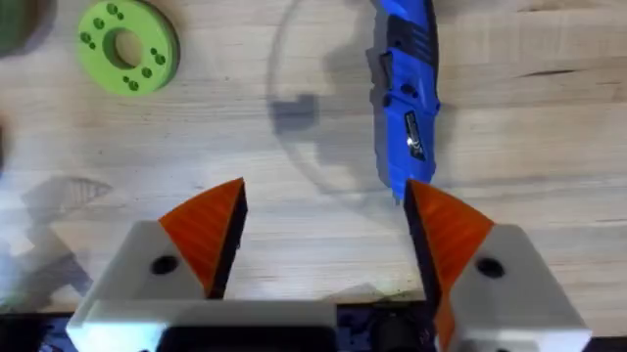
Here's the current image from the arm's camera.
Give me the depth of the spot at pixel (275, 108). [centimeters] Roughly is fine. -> about 37 centimeters
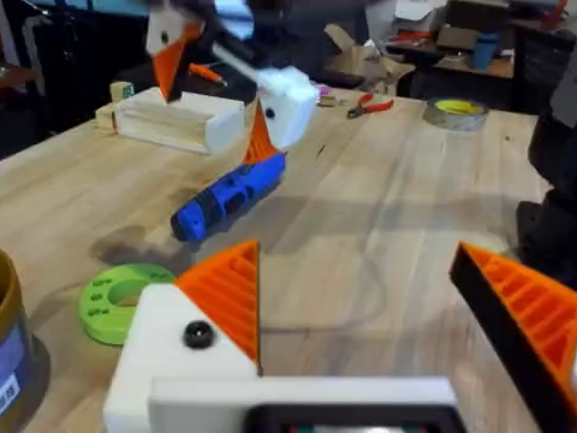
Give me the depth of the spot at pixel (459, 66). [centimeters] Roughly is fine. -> about 308 centimeters
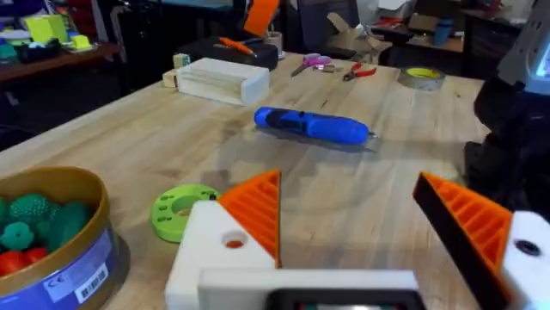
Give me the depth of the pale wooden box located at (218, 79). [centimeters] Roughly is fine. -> about 69 centimeters
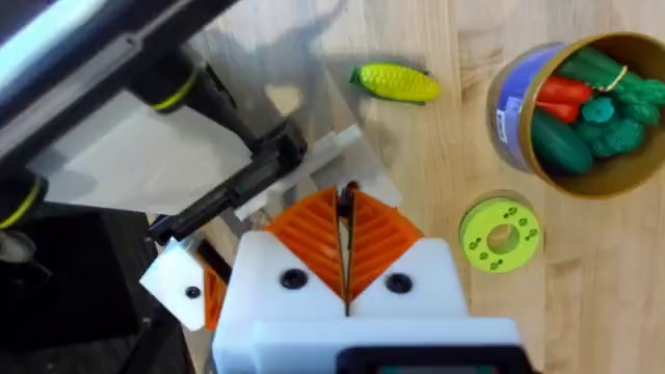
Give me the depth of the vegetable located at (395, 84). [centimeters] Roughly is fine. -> about 36 centimeters
